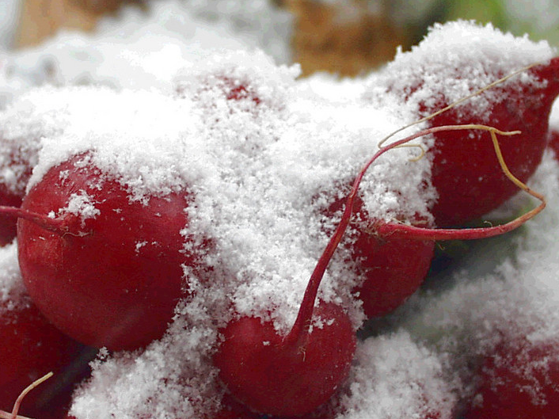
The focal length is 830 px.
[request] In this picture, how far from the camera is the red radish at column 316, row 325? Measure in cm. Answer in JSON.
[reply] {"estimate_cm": 14.1}
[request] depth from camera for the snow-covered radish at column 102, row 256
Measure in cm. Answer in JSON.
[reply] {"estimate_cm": 14.0}
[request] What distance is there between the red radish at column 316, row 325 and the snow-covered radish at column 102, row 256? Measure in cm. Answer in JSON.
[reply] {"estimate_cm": 3.8}
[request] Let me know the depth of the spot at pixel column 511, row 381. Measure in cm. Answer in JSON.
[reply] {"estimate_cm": 16.4}
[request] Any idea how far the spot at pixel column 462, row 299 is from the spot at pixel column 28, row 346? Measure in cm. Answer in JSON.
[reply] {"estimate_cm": 8.8}
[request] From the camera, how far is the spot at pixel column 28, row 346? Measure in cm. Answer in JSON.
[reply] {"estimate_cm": 16.0}
